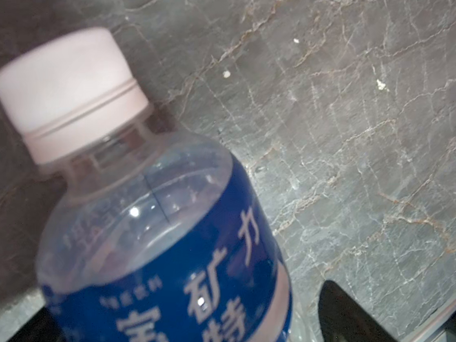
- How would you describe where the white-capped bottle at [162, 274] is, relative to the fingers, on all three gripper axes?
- left: 0.7 centimetres / up: 4.2 centimetres / back: 2.4 centimetres
